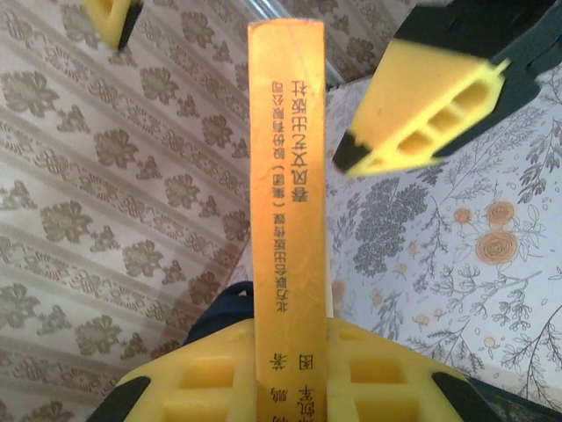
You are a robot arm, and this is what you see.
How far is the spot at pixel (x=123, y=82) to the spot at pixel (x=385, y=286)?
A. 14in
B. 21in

B.

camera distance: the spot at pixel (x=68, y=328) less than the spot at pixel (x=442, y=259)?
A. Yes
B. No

B.

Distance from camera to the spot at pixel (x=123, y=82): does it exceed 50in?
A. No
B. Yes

A.

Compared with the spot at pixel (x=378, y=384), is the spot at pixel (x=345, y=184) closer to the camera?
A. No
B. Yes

A.

